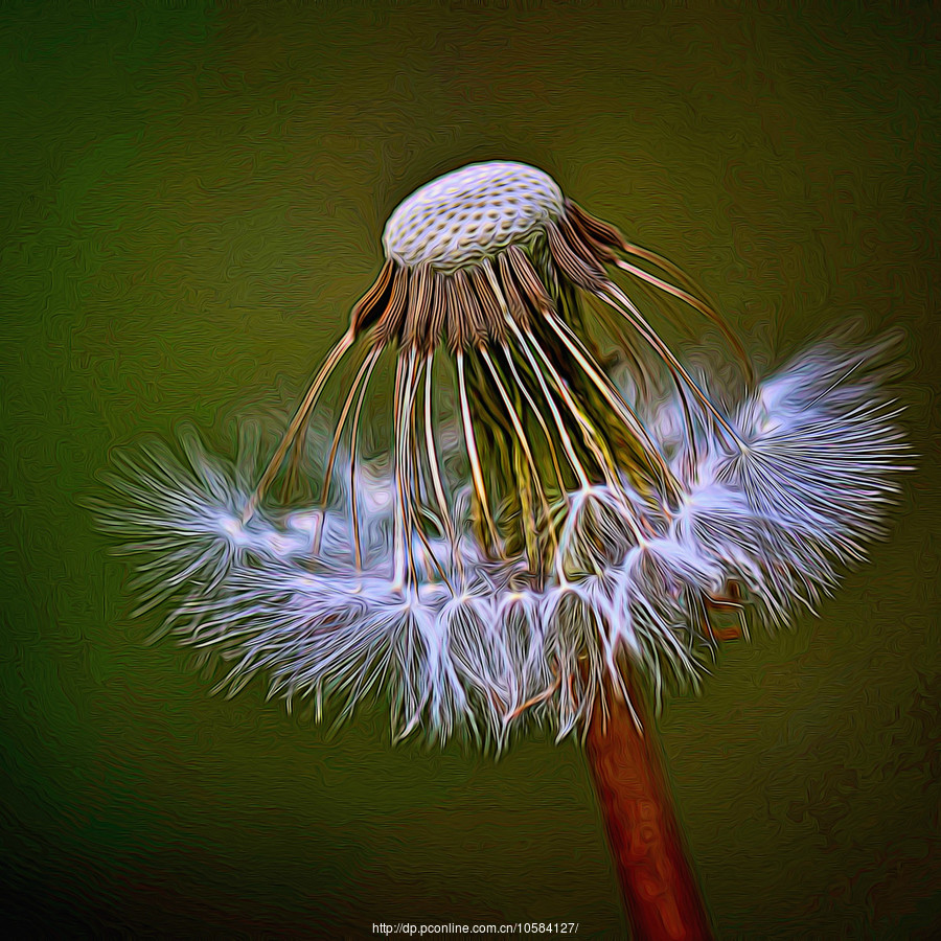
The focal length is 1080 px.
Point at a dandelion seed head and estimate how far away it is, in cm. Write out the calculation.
Position in the image: (509, 488)
Edges: (139, 570), (892, 413)
Size in the image = sqrt((892 - 139)**2 + (570 - 413)**2) = 769 px
True size ~ 3.7 cm
Depth = focal length * true size / size in the image = 1080 * 3.7 / 769 = 5.2 cm
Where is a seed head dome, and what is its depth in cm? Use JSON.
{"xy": [471, 215], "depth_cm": 4.8}
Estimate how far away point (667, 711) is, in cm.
5.8
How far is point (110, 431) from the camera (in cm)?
6.1
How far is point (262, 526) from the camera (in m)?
0.056
